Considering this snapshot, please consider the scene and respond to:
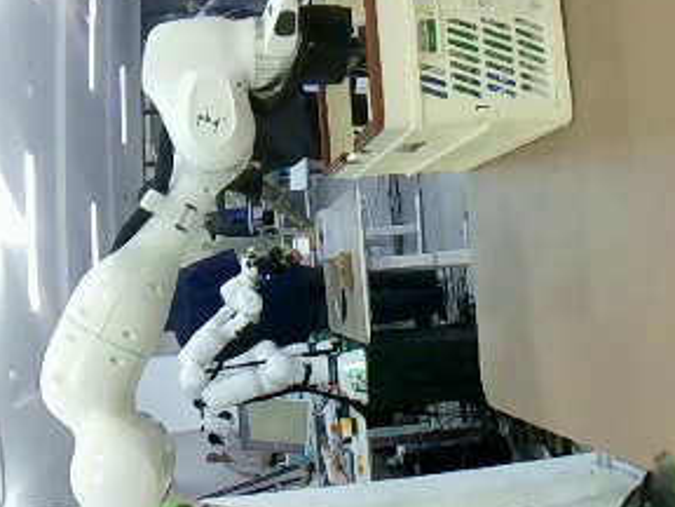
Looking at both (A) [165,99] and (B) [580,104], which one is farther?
(A) [165,99]

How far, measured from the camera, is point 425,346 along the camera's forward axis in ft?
10.308

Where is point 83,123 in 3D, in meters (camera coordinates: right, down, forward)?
(-1.650, -0.831, 5.247)

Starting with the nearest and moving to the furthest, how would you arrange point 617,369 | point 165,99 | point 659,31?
1. point 659,31
2. point 617,369
3. point 165,99

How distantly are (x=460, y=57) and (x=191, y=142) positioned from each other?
31.8cm

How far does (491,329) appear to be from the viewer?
1.116 m

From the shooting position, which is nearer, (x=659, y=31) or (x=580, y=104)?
(x=659, y=31)

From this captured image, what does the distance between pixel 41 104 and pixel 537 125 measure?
4448 mm

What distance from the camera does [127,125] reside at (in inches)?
218.07

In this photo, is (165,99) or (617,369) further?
(165,99)

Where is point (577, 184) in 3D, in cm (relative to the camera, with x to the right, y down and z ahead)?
(24.1, -7.0, 82.4)

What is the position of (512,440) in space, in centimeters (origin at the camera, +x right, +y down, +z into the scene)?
(68.4, 74.2, 324.2)

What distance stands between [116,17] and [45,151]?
3.698 ft

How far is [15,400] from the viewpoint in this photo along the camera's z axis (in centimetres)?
412.7

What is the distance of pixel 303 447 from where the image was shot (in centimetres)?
380.1

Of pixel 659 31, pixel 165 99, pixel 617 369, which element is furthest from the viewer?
pixel 165 99

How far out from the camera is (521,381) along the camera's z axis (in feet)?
3.300

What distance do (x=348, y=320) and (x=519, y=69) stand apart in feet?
7.558

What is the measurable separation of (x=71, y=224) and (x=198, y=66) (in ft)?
14.844

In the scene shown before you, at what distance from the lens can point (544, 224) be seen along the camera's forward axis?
0.912m

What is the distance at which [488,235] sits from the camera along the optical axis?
110.8cm

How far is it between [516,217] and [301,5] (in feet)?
1.174

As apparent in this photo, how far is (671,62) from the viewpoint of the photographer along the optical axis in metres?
0.625
